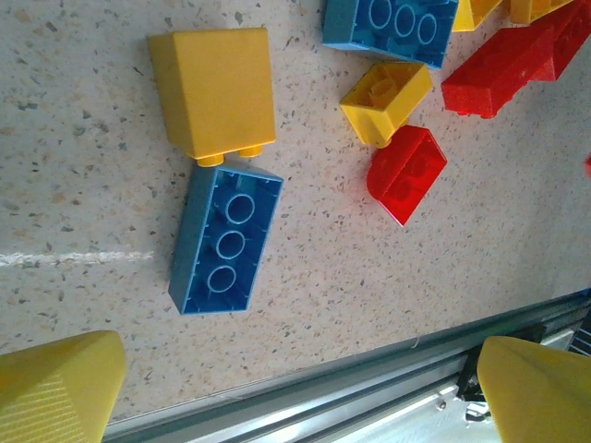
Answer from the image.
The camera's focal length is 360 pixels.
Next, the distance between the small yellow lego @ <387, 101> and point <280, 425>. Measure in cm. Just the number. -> 22.8
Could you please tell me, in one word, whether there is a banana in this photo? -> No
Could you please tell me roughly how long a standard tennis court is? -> A standard tennis court is about 23.8 metres (78 feet) long.
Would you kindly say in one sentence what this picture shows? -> Blue, yellow and red toy building bricks lie scattered on a pale speckled surface, with yellow gripper fingers at the edge of the view.
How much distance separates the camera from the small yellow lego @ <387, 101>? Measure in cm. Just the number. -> 16.9
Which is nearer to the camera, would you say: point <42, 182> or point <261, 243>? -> point <42, 182>
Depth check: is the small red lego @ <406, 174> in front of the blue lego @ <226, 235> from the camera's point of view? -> No.
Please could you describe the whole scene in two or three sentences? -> Several toy building bricks in red, yellow and blue are spread over a light speckled surface, some of them showing their hollow undersides. Two yellow gripper fingers reach in at the lower corners. A metallic rail runs along the edge of the surface near the bottom of the picture.
